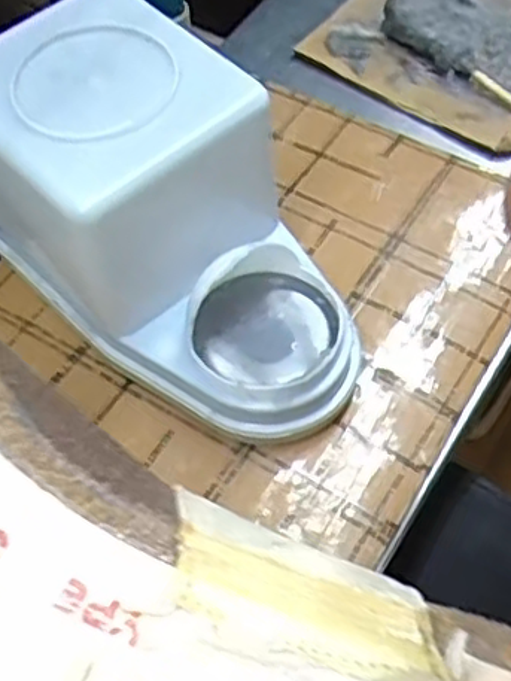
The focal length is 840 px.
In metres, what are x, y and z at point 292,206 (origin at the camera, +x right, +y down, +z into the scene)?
(0.019, -0.068, 0.433)

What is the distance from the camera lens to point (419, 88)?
487mm

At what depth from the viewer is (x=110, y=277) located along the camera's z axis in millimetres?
332

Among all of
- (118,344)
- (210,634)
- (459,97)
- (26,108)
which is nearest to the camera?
(210,634)

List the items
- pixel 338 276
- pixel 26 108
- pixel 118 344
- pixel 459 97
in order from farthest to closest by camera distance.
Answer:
pixel 459 97 > pixel 338 276 > pixel 118 344 > pixel 26 108

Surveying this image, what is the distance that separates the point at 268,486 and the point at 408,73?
0.27 meters

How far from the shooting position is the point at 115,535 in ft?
0.48

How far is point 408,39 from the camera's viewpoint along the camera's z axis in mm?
496

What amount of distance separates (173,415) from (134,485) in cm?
20.8

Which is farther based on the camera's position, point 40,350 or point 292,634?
point 40,350

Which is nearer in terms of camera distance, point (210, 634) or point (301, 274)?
point (210, 634)

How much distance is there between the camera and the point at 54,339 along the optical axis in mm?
394

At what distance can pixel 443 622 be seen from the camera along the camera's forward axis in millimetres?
140

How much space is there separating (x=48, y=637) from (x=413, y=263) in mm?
314

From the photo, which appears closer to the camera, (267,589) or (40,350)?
(267,589)

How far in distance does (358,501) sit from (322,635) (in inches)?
8.26

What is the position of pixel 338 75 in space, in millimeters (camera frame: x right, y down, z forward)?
(48, -152, 495)

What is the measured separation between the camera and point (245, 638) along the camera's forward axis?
0.441 feet

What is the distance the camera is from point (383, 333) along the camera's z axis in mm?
387

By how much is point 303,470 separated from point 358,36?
0.933 ft

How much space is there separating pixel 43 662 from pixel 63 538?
0.071 feet

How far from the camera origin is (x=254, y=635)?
0.14 meters

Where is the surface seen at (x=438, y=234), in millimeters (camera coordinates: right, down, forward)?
(91, -52, 421)
